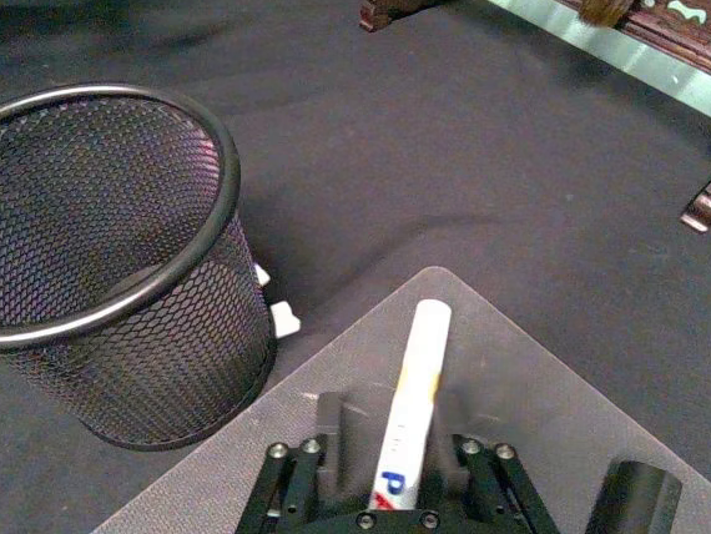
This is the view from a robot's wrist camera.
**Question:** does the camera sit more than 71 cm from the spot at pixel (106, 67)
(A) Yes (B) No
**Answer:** B

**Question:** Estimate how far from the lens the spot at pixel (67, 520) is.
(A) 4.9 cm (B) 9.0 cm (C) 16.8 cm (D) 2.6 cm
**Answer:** C

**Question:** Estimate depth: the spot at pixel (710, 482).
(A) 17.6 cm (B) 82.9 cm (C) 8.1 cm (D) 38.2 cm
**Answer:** A

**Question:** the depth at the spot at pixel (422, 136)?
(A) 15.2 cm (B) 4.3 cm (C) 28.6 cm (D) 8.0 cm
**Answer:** C

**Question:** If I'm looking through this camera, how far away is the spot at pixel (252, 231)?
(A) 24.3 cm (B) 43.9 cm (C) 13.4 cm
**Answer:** A

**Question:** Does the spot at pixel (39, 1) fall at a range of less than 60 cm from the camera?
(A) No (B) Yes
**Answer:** B

